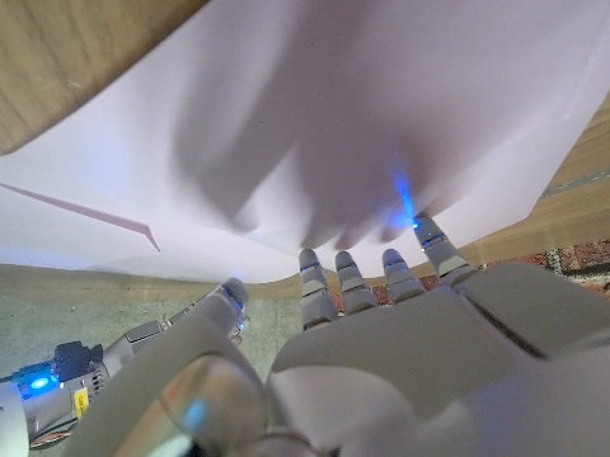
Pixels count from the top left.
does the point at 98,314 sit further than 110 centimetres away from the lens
No
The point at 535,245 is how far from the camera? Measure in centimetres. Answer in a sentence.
The point at 535,245 is at a depth of 37.1 centimetres.
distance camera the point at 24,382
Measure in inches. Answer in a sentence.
In camera coordinates, the point at 24,382 has a depth of 10.7 inches.
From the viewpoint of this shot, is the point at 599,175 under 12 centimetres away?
No
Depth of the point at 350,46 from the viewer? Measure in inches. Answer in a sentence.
From where the picture was taken, the point at 350,46 is about 3.4 inches away.
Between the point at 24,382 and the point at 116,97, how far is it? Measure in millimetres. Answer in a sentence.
The segment joining the point at 116,97 and the point at 24,382 has a length of 319 millimetres.
